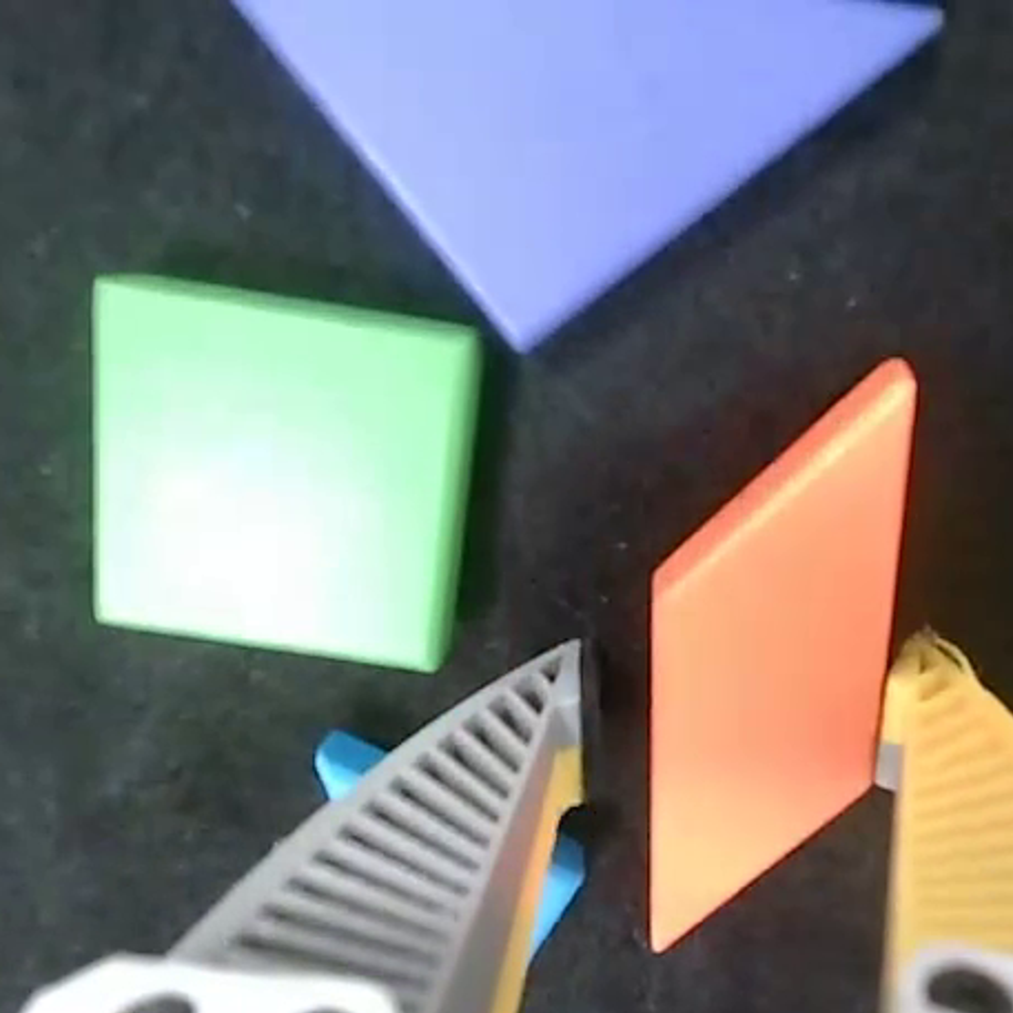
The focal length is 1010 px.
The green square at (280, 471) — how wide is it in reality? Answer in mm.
Around 35 mm.

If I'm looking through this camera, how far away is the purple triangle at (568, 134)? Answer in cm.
Around 9 cm.

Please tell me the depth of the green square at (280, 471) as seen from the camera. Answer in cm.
Around 10 cm.

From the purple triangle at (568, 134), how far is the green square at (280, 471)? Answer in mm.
Around 41 mm.

